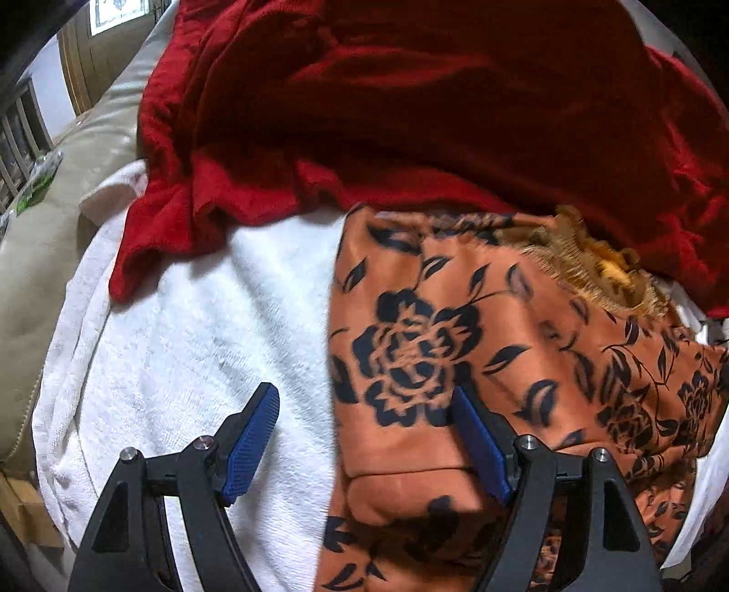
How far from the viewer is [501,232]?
0.222 m

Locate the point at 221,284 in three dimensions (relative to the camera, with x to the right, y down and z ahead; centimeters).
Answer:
(-10.0, -2.0, 17.8)

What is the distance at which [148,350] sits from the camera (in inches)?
6.02

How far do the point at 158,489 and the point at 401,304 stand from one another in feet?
0.464

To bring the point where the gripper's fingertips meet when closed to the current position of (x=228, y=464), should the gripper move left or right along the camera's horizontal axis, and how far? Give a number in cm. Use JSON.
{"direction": "left", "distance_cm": 4.0}

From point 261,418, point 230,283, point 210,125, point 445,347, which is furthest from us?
point 210,125

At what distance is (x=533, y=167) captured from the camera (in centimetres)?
23.5

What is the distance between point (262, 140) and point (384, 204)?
14.9cm

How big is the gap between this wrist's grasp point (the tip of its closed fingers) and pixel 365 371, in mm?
7

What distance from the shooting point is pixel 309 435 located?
0.449 feet

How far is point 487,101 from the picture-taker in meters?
0.211

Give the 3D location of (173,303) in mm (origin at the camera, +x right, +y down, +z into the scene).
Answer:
(-137, -7, 167)

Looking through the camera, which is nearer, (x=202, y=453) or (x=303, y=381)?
(x=202, y=453)

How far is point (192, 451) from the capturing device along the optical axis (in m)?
0.067

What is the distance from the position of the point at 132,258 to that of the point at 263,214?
0.117 meters

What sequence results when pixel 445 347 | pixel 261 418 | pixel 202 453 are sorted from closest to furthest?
pixel 202 453, pixel 261 418, pixel 445 347

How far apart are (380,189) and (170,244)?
0.629 ft

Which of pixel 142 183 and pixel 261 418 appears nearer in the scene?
pixel 261 418

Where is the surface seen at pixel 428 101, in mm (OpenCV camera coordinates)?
(64, -213, 216)

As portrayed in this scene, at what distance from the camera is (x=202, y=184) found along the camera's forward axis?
0.181 m

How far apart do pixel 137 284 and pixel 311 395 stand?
0.179 m

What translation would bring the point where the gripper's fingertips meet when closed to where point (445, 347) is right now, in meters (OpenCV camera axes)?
(0.042, -0.017, 0.009)

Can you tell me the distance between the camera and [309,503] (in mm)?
118

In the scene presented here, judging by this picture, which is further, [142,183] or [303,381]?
[142,183]

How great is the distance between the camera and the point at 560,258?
0.214 m

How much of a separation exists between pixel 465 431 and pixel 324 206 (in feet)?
0.666

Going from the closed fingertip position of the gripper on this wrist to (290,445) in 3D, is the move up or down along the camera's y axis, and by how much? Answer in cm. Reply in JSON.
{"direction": "down", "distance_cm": 3.5}
